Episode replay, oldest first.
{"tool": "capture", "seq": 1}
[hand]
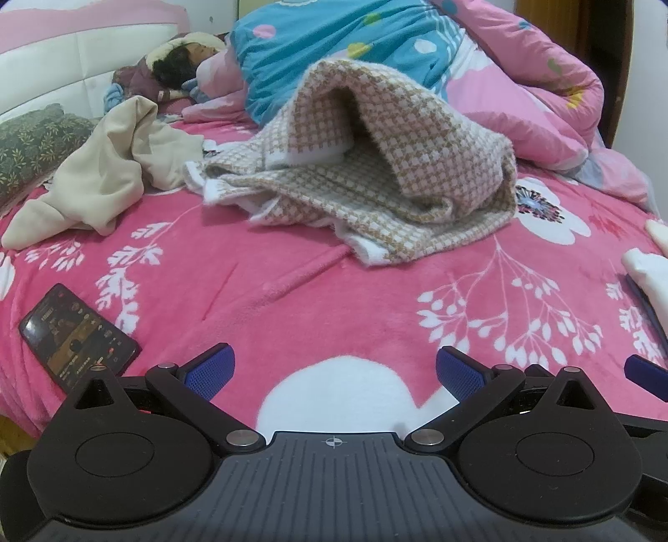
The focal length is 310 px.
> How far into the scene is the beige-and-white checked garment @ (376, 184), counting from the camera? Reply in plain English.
The camera's distance to the beige-and-white checked garment @ (376, 184) comes out to 13.3 inches.
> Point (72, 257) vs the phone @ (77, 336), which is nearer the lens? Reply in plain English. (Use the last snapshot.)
Between point (72, 257) and the phone @ (77, 336), the one more in the foreground is the phone @ (77, 336).
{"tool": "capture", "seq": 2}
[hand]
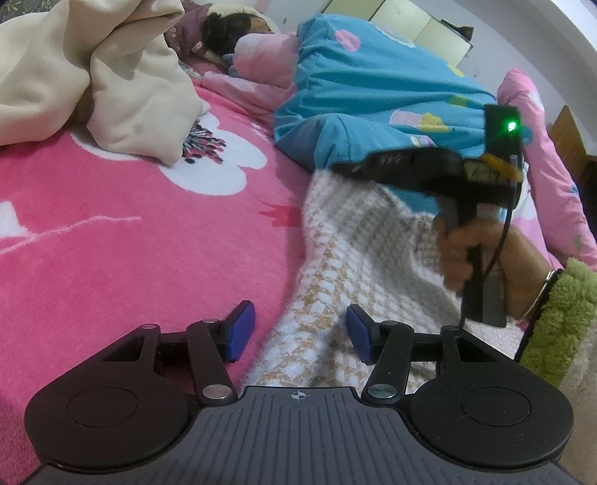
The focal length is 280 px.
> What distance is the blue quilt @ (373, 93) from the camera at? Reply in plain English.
The distance between the lens and the blue quilt @ (373, 93) is 17.8 inches.
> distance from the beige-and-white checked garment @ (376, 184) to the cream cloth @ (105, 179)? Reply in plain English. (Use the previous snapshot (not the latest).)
The segment joining the beige-and-white checked garment @ (376, 184) and the cream cloth @ (105, 179) has a length of 14.0 inches.
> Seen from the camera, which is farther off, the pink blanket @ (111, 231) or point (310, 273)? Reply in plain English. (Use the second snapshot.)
Between the pink blanket @ (111, 231) and point (310, 273), the object deeper in the scene is point (310, 273).
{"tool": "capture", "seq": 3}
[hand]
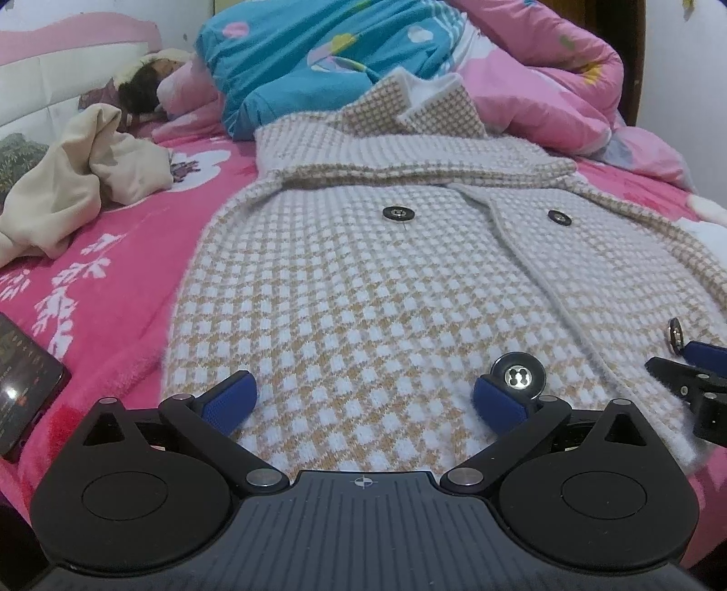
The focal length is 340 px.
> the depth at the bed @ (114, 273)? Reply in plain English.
The scene depth at the bed @ (114, 273) is 8.3 inches.
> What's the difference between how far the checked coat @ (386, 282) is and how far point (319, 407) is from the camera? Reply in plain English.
Along the optical axis, the checked coat @ (386, 282) is offset behind point (319, 407) by 2.6 inches.
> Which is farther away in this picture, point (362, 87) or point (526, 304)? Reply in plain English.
For point (362, 87) versus point (526, 304), the deeper object is point (362, 87).
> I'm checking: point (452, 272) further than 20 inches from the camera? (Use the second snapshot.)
nope
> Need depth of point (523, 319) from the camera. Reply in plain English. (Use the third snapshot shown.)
Looking through the camera, point (523, 319) is about 6.6 inches away.
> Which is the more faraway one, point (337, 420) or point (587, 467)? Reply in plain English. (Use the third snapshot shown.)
Between point (337, 420) and point (587, 467), the greater distance from the camera belongs to point (337, 420).
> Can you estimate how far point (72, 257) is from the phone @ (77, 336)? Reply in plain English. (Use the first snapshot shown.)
The phone @ (77, 336) and point (72, 257) sit about 5.7 inches from each other.
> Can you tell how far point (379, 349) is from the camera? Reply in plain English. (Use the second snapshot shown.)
The scene depth at point (379, 349) is 3.9 inches.
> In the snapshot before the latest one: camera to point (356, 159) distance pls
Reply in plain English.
Relative to the camera, point (356, 159) sits at a depth of 11.8 inches.
